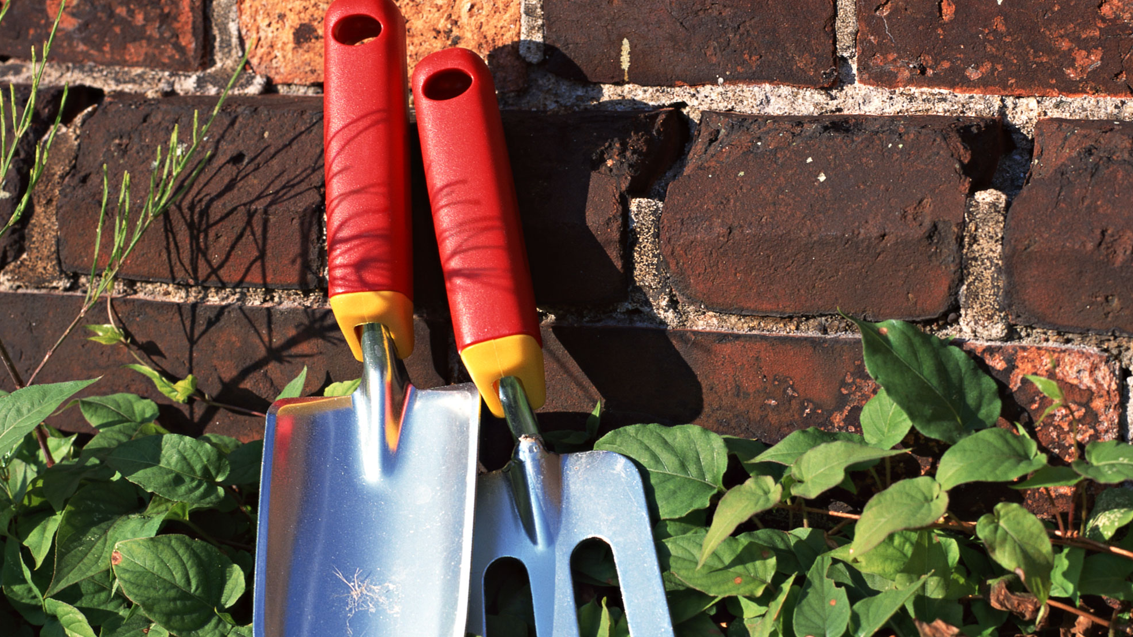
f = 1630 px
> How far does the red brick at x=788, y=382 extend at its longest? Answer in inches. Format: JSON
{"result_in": 9}
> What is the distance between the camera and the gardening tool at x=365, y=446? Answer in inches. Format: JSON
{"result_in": 25}
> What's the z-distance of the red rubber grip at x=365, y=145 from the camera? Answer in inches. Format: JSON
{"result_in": 24}
